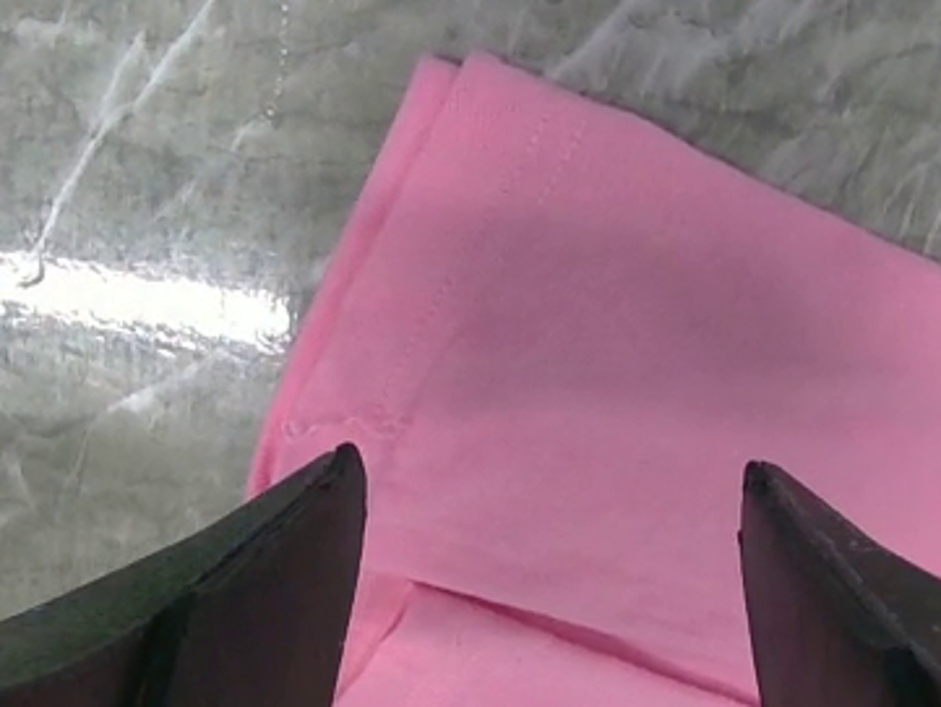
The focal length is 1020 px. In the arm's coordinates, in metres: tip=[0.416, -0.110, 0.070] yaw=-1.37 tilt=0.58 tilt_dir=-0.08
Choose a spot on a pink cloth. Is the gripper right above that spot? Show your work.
Pink cloth: pixel (574, 319)
Where the gripper would land: (515, 366)
Offset right in the picture ~ 0.011 m
Offset up in the picture ~ 0.009 m
Picture right, in the arm's axes = (cos(yaw), sin(yaw)) = (cos(-1.37), sin(-1.37)) = (0.199, -0.980)
Picture up, in the arm's axes = (-sin(yaw), cos(yaw)) = (0.980, 0.199)
Move = offset right * picture right + offset up * picture up = 0.011 * (0.199, -0.980) + 0.009 * (0.980, 0.199) = (0.011, -0.009) m
Target = tip + move = (0.416, -0.110) + (0.011, -0.009) = (0.427, -0.119) m
Length of the move = sqrt(0.011**2 + (-0.009)**2) = 0.014 m
Lined up (within 0.02 m)? 0.014 < 0.02, so yes
